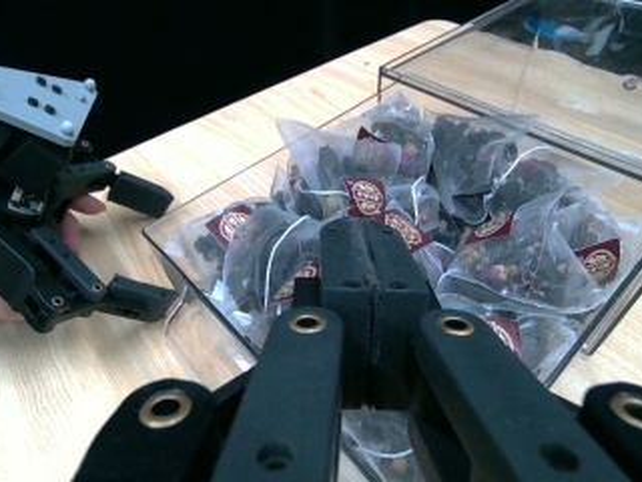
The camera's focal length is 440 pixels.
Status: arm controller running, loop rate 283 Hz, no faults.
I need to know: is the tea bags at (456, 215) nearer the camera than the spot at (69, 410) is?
yes
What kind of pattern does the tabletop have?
The tabletop has a light wood grain pattern.
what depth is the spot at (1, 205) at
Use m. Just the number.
0.211
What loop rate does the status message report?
The reported loop rate is 283 Hz.
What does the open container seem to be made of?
It seems to be made of clear plastic.
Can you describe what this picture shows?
A black gripper is held over a see-through box full of mesh tea bags with dark red tags, with another black gripper off to the left.
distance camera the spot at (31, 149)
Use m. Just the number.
0.200
